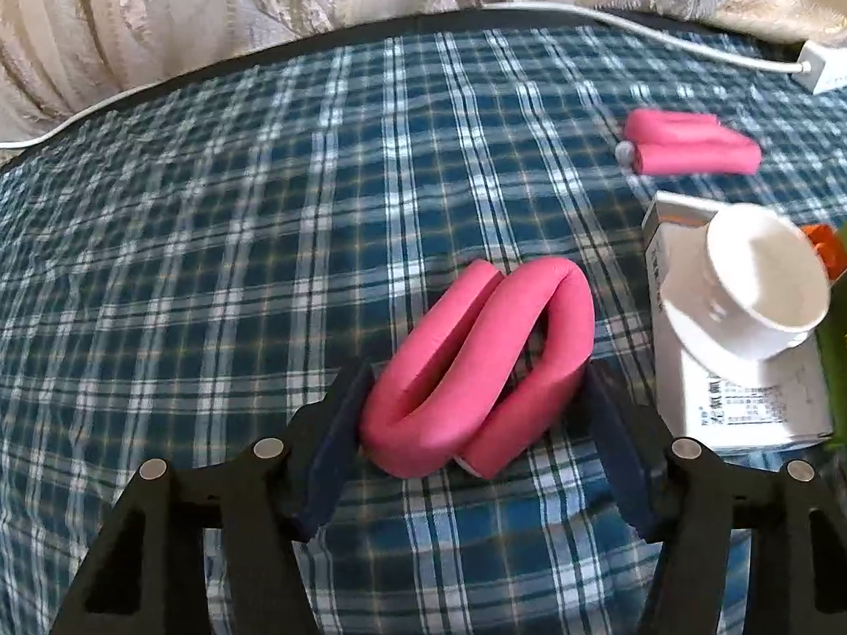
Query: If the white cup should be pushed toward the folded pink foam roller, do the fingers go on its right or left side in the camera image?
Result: Right
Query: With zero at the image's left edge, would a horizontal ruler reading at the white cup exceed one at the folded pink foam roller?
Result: Yes
